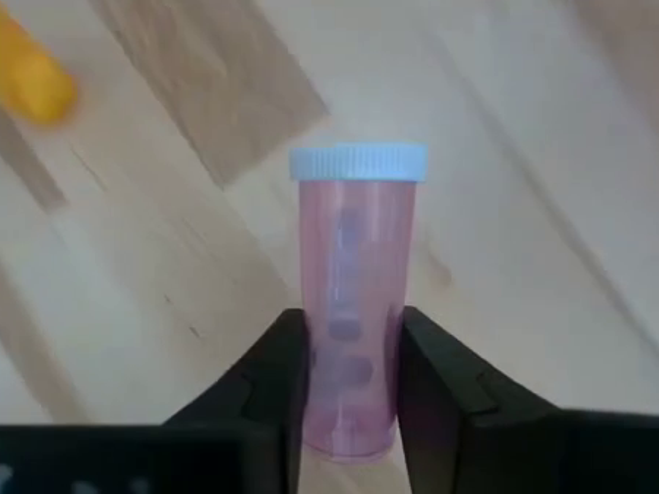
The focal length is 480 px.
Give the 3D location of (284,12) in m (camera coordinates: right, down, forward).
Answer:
(-0.015, -0.077, 0.155)

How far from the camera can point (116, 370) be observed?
144mm

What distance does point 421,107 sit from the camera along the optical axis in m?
0.159

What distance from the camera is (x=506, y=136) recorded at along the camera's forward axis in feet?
0.529

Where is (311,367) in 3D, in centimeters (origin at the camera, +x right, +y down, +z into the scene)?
(-0.4, 2.3, 9.2)

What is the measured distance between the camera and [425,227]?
0.515 feet

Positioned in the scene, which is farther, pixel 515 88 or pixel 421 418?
pixel 515 88

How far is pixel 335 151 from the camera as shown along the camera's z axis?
85mm

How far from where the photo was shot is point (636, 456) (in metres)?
0.038

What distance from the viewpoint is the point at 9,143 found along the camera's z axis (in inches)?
5.63

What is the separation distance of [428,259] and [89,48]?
12.9 cm

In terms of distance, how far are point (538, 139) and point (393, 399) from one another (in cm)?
11.1

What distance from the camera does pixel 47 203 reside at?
14.4 cm

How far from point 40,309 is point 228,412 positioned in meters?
0.113

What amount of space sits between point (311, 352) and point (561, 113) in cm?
12.6

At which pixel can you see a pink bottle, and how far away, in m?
(352,291), 0.090 m

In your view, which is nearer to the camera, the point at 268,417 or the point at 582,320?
the point at 268,417

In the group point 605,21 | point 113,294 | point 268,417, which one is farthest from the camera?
point 605,21
